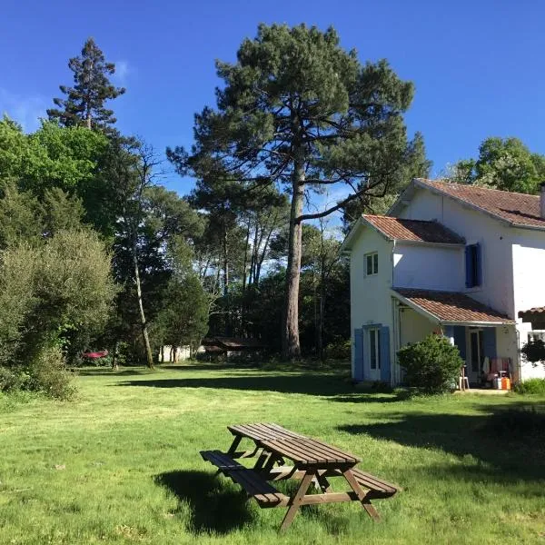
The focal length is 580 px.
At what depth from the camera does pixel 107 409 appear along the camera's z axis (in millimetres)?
15070

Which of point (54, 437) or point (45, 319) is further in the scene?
point (45, 319)

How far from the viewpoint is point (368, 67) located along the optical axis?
3353cm

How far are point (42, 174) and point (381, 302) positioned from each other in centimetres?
2609

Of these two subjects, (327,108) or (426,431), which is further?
(327,108)

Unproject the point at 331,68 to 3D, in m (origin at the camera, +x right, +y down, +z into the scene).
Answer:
(3.14, -10.93, 31.30)

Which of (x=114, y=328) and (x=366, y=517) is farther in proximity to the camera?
(x=114, y=328)

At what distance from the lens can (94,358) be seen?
45531 millimetres

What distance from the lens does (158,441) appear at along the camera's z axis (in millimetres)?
9656

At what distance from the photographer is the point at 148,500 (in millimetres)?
6113

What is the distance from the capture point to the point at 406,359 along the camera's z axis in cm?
1800

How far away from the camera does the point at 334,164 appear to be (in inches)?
1242

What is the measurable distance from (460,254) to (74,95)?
140 ft

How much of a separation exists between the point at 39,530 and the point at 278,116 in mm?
30499

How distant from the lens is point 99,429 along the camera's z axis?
37.2 ft

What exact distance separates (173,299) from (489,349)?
29.4m

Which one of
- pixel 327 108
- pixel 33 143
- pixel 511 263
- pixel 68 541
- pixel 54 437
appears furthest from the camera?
pixel 33 143

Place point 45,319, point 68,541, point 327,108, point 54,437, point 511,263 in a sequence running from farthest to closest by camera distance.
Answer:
1. point 327,108
2. point 511,263
3. point 45,319
4. point 54,437
5. point 68,541

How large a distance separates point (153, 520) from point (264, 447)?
133 centimetres

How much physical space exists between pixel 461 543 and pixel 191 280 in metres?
43.4

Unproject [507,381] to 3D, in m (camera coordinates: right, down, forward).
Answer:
(8.21, 3.83, 20.42)

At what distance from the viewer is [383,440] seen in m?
9.84

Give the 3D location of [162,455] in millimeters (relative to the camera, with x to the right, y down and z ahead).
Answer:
(-1613, 2674, 8531)
